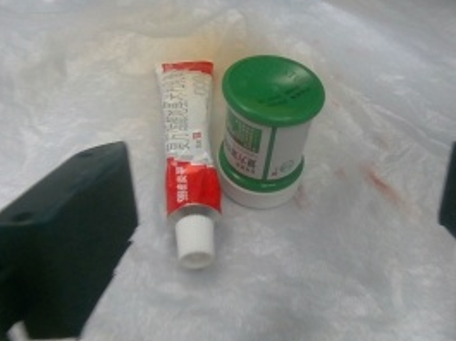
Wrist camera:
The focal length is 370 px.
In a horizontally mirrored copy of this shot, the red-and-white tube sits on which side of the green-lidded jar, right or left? right
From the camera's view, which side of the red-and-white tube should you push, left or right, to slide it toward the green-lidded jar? left
